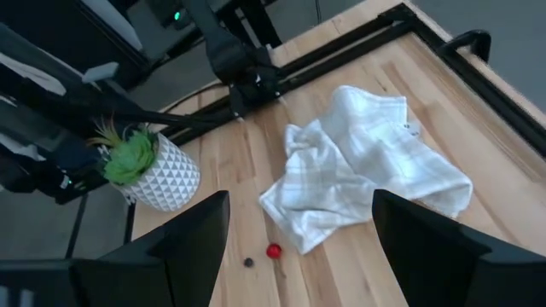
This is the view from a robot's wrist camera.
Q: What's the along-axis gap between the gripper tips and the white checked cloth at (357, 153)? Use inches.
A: 12.4 inches
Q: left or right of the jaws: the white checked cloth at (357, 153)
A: Right
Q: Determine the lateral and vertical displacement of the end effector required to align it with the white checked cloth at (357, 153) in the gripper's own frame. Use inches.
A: 4.5 inches to the right / 3.8 inches down
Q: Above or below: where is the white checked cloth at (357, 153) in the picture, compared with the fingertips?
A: Above
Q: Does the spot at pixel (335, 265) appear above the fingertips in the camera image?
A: No
